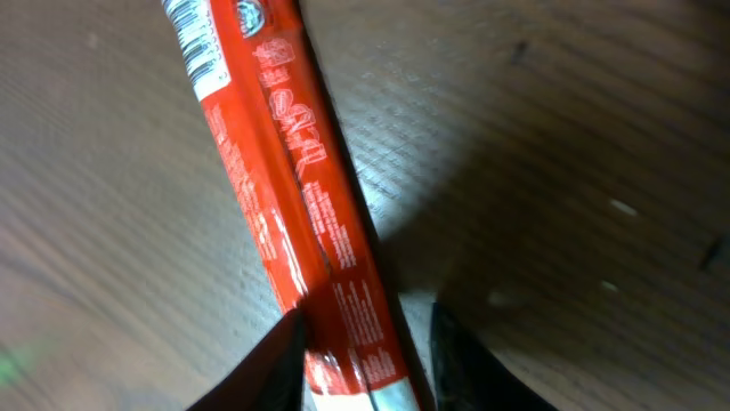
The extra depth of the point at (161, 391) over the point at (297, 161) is 2 inches.
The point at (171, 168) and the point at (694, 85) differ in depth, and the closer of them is the point at (694, 85).
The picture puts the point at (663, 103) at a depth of 3 inches.
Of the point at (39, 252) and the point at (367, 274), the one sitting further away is the point at (39, 252).
